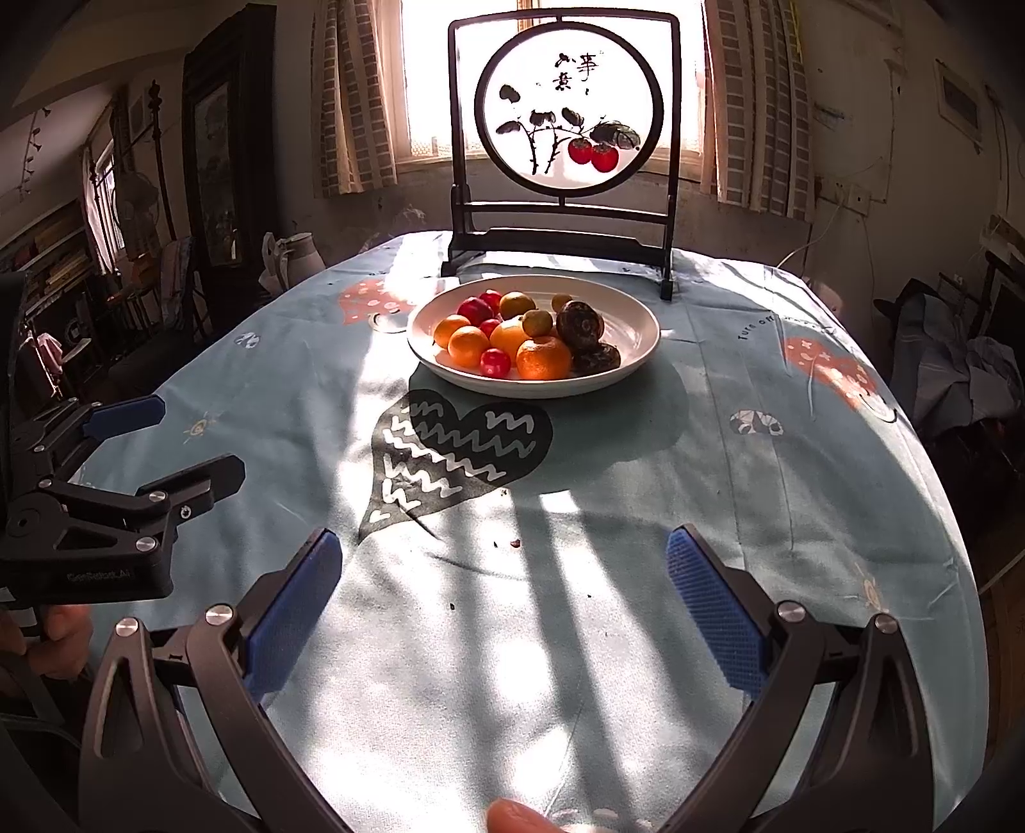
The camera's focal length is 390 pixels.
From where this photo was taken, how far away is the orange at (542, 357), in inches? approx. 12.4 in
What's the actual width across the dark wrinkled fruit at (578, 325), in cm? approx. 4.5 cm
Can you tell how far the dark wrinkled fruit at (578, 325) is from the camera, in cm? approx. 32.8 cm
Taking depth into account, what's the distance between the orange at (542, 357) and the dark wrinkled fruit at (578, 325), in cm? approx. 4.6 cm
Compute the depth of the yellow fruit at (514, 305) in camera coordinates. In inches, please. approx. 16.2 in
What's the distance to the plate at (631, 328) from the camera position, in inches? approx. 16.1 in
